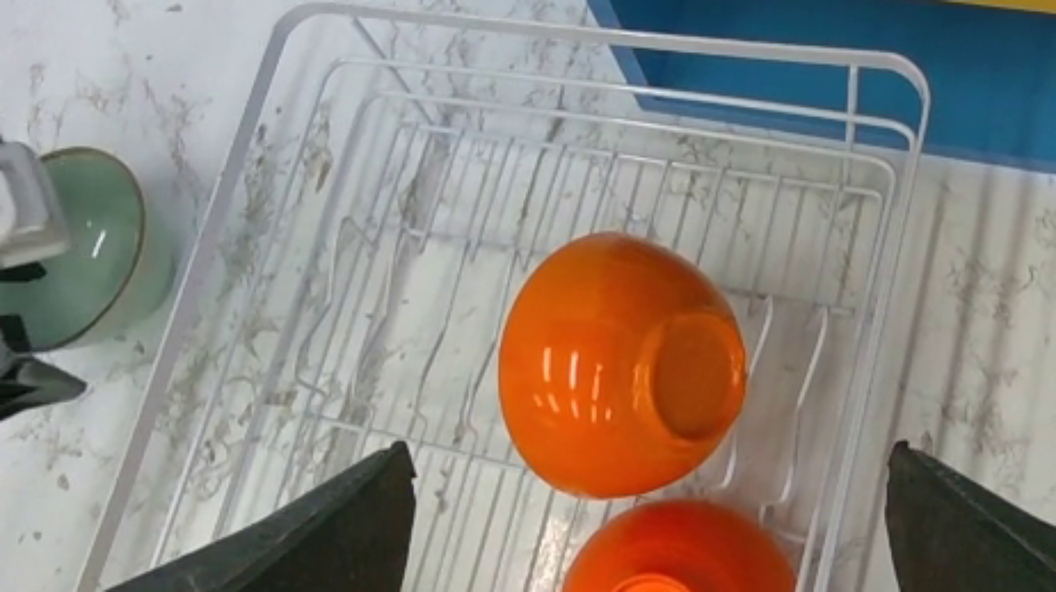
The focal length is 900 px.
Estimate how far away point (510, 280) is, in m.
0.492
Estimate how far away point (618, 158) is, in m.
0.494
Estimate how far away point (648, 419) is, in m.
0.339
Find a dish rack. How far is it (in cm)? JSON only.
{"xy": [421, 152], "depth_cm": 52.5}
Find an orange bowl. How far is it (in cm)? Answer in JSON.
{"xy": [620, 341], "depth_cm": 34.3}
